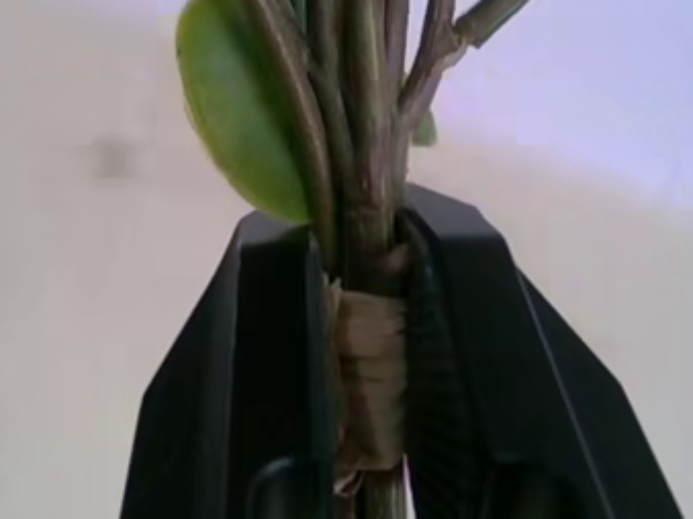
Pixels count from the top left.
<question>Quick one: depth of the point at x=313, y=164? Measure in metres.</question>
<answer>Roughly 0.087m.</answer>
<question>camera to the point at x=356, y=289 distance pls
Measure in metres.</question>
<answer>Roughly 0.089m.</answer>
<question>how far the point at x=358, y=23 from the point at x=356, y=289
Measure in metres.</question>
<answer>Roughly 0.029m.</answer>
